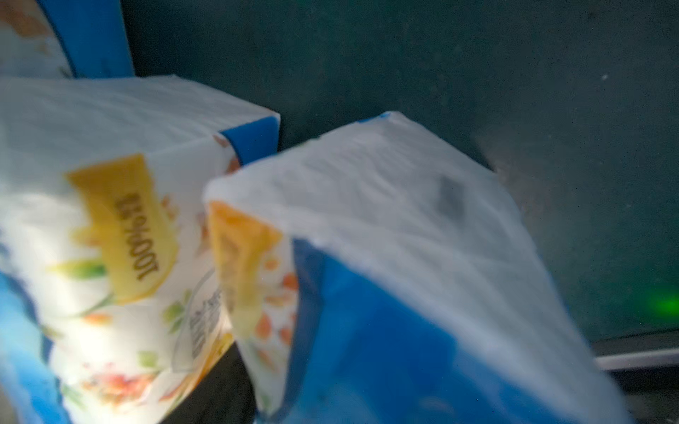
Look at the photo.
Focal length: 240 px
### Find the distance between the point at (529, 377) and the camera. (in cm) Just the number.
4.7

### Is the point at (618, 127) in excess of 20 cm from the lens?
nope

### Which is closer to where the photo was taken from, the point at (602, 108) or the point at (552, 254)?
point at (602, 108)

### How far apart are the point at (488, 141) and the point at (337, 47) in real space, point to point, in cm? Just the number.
7.3

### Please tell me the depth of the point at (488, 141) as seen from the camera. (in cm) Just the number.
10.0

